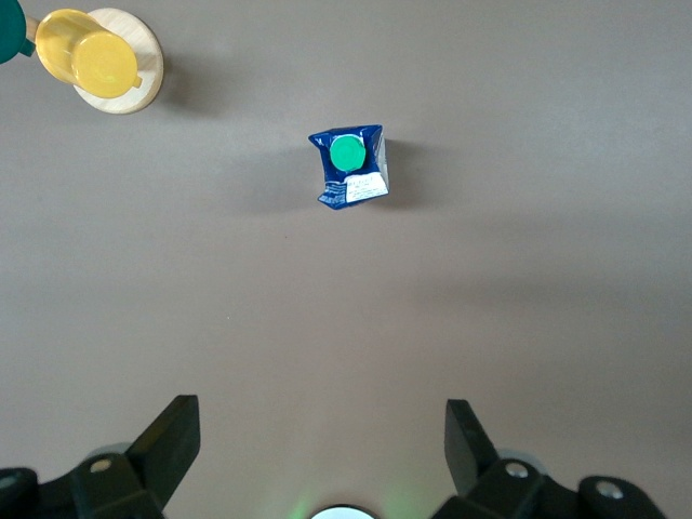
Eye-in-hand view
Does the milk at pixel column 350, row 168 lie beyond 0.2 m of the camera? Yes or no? Yes
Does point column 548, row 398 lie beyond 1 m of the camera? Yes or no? No
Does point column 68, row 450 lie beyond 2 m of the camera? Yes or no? No
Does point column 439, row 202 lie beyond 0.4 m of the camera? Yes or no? Yes
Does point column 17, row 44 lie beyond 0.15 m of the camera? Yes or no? Yes
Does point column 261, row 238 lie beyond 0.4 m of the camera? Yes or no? Yes
